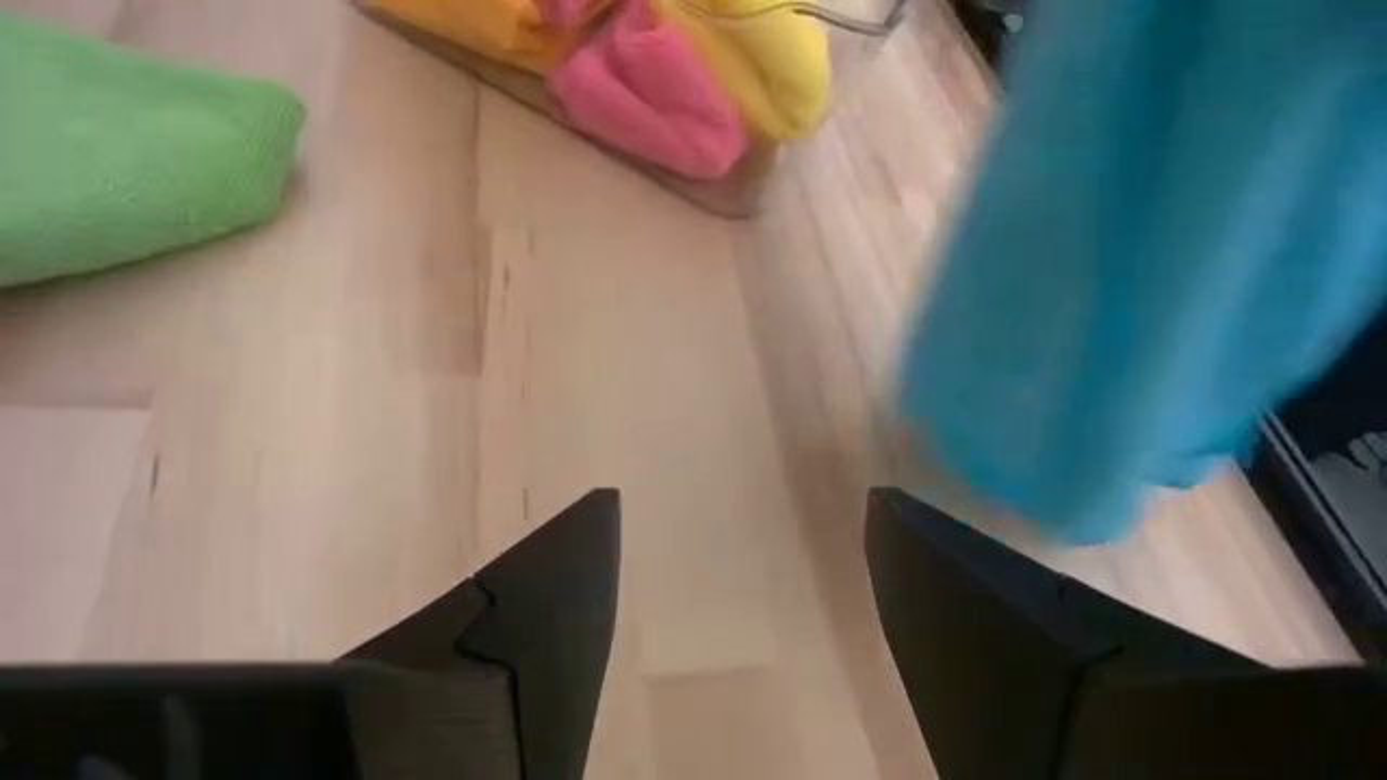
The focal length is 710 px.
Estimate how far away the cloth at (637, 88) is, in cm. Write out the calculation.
Physical size ~ 8.5 cm
Edges: (592, 38), (719, 177)
Apparent size = sqrt((719 - 592)**2 + (177 - 38)**2) = 188 px
Depth = focal length * physical size / apparent size = 710 * 8.5 / 188 = 32.1 cm
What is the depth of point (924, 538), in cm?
8.6
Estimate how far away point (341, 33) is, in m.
0.315
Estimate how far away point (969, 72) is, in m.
0.528
